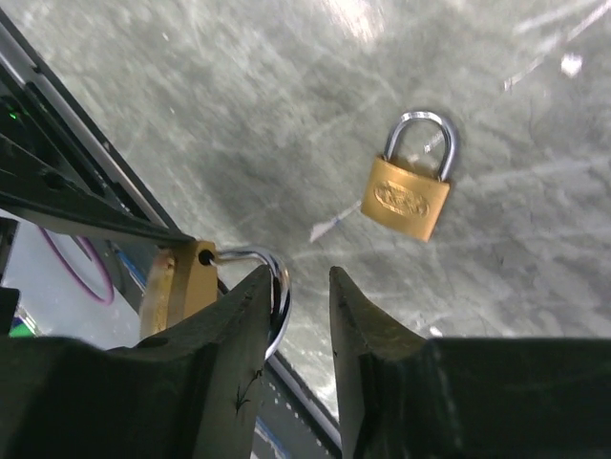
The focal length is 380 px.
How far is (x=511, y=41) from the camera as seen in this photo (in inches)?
5.38

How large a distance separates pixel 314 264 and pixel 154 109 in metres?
0.15

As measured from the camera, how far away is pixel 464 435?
0.03 meters

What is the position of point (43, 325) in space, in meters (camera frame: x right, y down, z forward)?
(-0.468, 0.170, 0.645)

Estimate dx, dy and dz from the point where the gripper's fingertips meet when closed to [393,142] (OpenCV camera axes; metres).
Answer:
(0.043, -0.058, 0.023)

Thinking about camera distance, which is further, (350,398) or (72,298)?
(72,298)

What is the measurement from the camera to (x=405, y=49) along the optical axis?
0.16 metres

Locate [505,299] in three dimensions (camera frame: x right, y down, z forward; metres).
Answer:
(0.094, 0.035, 0.181)

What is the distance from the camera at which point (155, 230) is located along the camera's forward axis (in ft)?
0.62

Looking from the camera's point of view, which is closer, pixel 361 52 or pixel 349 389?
pixel 349 389

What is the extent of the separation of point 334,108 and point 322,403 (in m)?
0.23

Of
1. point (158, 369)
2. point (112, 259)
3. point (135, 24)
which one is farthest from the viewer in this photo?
point (112, 259)

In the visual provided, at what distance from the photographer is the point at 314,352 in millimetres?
278

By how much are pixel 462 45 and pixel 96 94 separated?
265mm

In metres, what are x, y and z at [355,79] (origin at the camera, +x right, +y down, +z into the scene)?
(0.020, -0.068, 0.174)

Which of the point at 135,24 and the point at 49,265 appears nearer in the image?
the point at 135,24

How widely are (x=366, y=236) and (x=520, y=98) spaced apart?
0.10 m

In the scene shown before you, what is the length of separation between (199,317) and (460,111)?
5.15 inches

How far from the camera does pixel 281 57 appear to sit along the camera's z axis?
189 mm

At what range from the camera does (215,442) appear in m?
0.07

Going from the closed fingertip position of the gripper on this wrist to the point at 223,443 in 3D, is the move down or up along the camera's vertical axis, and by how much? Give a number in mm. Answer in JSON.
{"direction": "down", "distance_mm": 27}

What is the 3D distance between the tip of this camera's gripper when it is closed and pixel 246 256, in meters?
0.05

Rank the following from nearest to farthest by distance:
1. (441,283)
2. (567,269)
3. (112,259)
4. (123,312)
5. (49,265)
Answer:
1. (567,269)
2. (441,283)
3. (112,259)
4. (123,312)
5. (49,265)

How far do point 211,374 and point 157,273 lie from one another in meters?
0.15

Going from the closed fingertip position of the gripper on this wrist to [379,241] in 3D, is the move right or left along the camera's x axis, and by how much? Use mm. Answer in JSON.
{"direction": "right", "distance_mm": 42}

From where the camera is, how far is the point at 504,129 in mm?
150

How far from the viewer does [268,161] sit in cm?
22.2
